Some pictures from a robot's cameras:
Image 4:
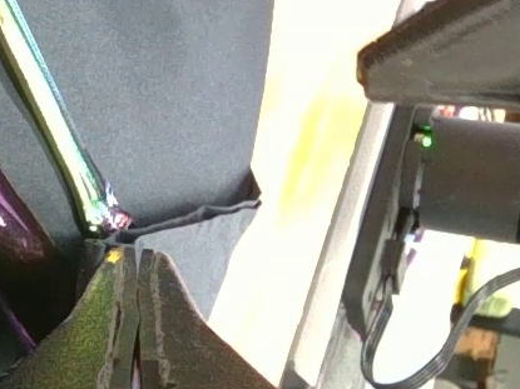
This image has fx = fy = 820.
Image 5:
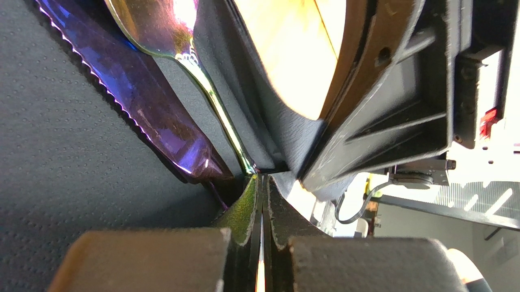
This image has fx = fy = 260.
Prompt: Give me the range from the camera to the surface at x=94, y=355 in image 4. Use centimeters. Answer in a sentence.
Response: Measured from the camera, the surface at x=94, y=355 in image 4 is 9.3 cm away.

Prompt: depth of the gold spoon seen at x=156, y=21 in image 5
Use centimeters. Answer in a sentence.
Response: The scene depth at the gold spoon seen at x=156, y=21 in image 5 is 7.9 cm.

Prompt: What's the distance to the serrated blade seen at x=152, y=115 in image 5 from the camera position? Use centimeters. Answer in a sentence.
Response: The serrated blade seen at x=152, y=115 in image 5 has a depth from the camera of 8.6 cm.

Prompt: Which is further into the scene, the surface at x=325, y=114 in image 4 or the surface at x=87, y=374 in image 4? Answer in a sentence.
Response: From the camera's viewpoint, the farther of the surface at x=325, y=114 in image 4 and the surface at x=87, y=374 in image 4 is the surface at x=325, y=114 in image 4.

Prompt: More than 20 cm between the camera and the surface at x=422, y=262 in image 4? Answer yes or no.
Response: Yes.

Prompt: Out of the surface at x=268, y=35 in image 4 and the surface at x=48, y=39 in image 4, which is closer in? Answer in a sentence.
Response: Weighing the surface at x=268, y=35 in image 4 against the surface at x=48, y=39 in image 4 for camera distance, the nearer is the surface at x=48, y=39 in image 4.

